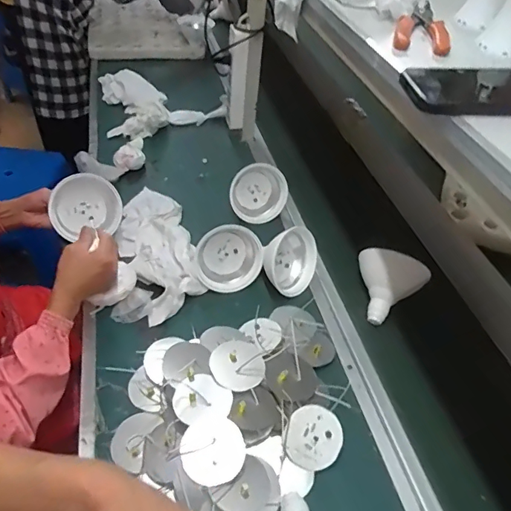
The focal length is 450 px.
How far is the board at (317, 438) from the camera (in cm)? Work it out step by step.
Endpoints: (313, 404), (313, 472)
Physical span ≈ 8.6 cm
Apparent span = 472 − 404 = 68 px
Distance = focal length × physical span ÷ apparent span = 450 × 8.6 ÷ 68 = 56.9 cm
